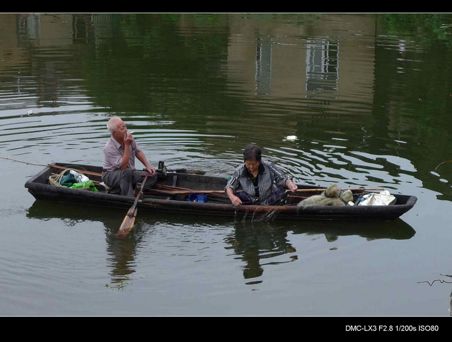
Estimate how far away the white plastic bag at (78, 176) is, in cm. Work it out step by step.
Edge pixels: (70, 170), (85, 181)
Actual size: about 32.7 cm
Apparent size = sqrt((85 - 70)^2 + (181 - 170)^2) = 19 px
Focal length: about 1130 px
Distance from the camera = focal length * actual size / apparent size = 1130 * 32.7 / 19 = 1944.8 cm
